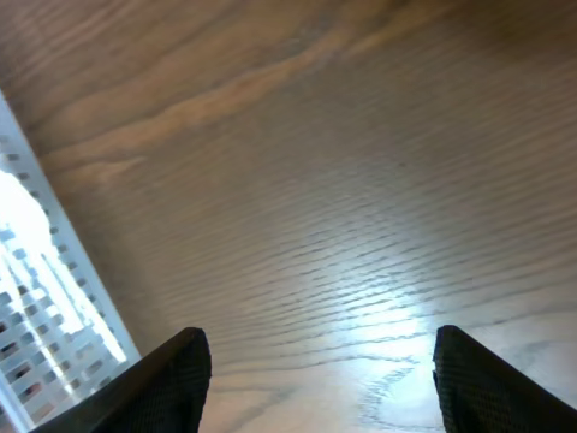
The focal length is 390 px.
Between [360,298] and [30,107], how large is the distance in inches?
9.97

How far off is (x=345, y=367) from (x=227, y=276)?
3.82 inches

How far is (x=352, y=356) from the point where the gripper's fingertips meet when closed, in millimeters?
165

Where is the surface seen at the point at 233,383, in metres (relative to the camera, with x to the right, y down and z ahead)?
(-0.039, 0.121, 0.285)

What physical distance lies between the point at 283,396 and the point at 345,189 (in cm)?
15.6

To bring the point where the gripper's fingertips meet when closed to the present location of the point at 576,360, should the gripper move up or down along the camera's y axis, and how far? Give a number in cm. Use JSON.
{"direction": "down", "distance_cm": 4.4}

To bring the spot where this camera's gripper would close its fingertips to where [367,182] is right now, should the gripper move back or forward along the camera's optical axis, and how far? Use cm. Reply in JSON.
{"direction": "forward", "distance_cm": 11.7}

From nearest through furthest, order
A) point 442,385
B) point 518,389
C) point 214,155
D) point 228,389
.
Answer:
point 518,389 → point 442,385 → point 214,155 → point 228,389

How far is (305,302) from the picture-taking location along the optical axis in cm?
24.6

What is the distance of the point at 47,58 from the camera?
10.17 inches

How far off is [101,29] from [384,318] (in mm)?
243

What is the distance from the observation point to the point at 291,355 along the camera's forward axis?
26.2cm

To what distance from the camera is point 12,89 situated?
0.902 feet

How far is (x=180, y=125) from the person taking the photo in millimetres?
240

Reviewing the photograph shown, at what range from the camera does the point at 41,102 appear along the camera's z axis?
0.887ft

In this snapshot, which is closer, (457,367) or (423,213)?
(457,367)

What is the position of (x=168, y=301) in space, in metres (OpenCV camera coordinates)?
(-0.084, 0.060, 0.283)

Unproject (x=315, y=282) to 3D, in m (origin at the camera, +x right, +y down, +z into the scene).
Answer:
(0.017, 0.040, 0.240)

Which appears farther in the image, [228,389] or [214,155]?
[228,389]

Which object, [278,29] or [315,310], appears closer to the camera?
[278,29]

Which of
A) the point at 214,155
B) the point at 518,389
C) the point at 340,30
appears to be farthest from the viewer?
the point at 214,155

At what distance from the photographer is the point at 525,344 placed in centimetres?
20.7

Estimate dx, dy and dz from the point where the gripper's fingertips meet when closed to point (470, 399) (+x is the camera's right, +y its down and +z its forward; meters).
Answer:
(0.029, 0.001, -0.022)

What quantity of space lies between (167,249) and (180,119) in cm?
8.8

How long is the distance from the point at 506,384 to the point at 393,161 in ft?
0.506

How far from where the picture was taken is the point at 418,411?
0.242 m

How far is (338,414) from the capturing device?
0.263 m
